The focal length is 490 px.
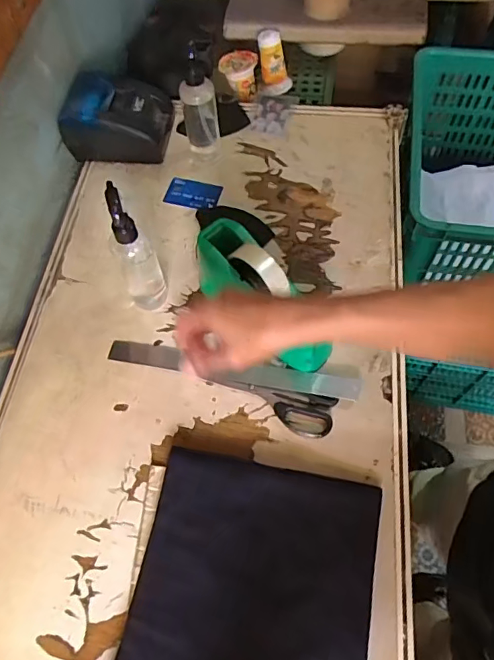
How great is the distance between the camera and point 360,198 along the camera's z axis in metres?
0.738

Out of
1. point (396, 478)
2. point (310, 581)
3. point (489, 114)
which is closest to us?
point (310, 581)

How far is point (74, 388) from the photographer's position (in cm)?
62.5

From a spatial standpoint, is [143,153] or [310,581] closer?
[310,581]

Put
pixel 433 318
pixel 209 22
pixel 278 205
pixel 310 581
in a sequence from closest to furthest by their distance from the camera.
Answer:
pixel 433 318
pixel 310 581
pixel 278 205
pixel 209 22

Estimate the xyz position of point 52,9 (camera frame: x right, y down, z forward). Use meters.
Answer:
(-0.290, -0.476, 0.731)

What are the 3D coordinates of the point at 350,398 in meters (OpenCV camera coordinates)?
(0.121, 0.081, 0.578)

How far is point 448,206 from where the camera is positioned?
989 millimetres

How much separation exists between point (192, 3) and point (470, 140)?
0.670 meters

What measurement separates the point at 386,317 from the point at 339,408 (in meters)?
0.220

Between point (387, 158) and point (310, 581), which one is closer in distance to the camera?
point (310, 581)

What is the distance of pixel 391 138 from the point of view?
2.629 ft

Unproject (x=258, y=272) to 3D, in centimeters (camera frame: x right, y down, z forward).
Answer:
(1.4, -6.6, 56.6)

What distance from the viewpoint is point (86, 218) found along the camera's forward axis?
0.764 metres

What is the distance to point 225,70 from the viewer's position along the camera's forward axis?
0.895 m

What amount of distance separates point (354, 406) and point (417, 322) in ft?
0.732

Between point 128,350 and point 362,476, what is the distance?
33.1 cm

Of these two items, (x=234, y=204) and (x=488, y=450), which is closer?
(x=234, y=204)

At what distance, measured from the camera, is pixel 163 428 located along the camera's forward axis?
59.2 cm

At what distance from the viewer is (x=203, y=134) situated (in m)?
0.777

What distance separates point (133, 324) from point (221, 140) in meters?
0.348

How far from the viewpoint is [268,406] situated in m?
0.596

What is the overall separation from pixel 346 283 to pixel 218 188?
0.260 m
